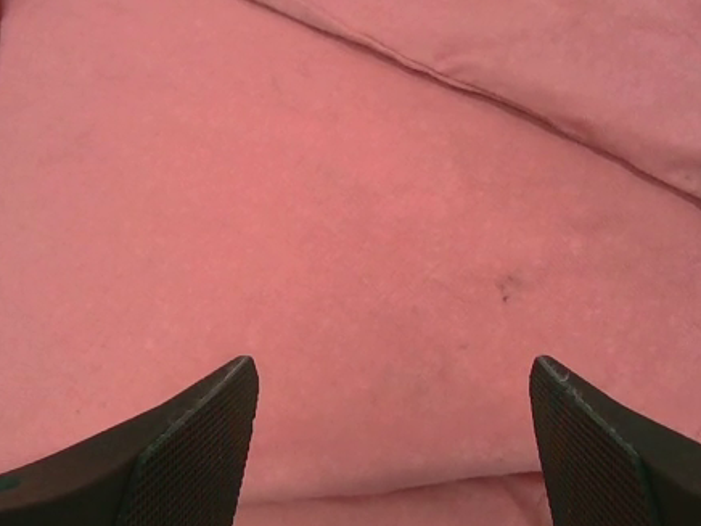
Prompt: What distance separates the spot at pixel (49, 179) from the spot at pixel (79, 332)?
A: 7 cm B: 1 cm C: 4 cm D: 2 cm
Response: A: 7 cm

Prompt: Let me know the depth of the spot at pixel (139, 246).
A: 27 cm B: 50 cm
Response: A: 27 cm

Prompt: What's the camera's distance to the spot at pixel (79, 332)?
A: 45 cm B: 27 cm C: 74 cm D: 123 cm
Response: B: 27 cm

Prompt: Tell me the distance from the viewpoint to the spot at pixel (323, 36).
A: 41 cm B: 61 cm C: 27 cm
Response: C: 27 cm

